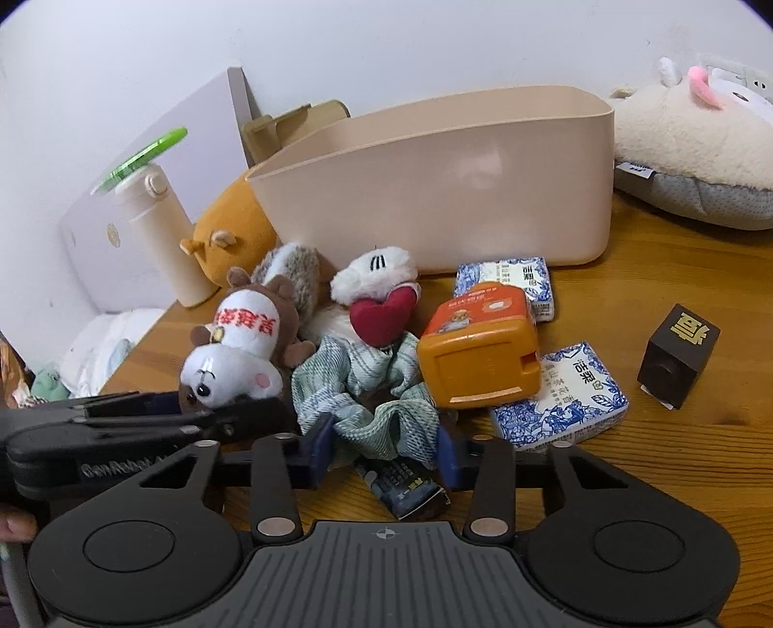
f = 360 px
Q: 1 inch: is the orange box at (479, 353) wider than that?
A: Yes.
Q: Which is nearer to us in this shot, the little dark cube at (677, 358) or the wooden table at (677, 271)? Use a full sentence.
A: In the comparison between the little dark cube at (677, 358) and the wooden table at (677, 271), the closer to the camera is the little dark cube.
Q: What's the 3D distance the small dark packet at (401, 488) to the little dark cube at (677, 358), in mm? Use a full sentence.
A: The small dark packet at (401, 488) and the little dark cube at (677, 358) sit about 141 millimetres from each other.
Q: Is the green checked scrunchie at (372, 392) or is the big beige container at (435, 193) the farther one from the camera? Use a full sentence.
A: Looking at the green checked scrunchie at (372, 392) and the big beige container at (435, 193), the one further back is the big beige container.
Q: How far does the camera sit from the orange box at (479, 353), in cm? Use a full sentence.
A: The orange box at (479, 353) lies at roughly 14.6 centimetres from the camera.
